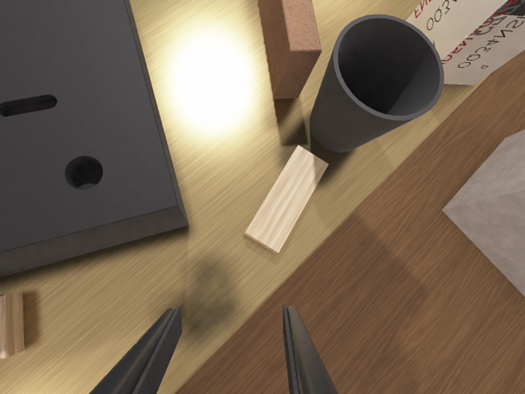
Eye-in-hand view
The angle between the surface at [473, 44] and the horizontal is 90°.
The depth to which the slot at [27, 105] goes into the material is 7 mm.
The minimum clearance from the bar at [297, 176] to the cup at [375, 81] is 16 mm.
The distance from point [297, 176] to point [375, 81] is 100 mm.
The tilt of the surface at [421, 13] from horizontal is 90°.
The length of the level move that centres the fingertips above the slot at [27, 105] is 146 mm.
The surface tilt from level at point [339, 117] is 82°.
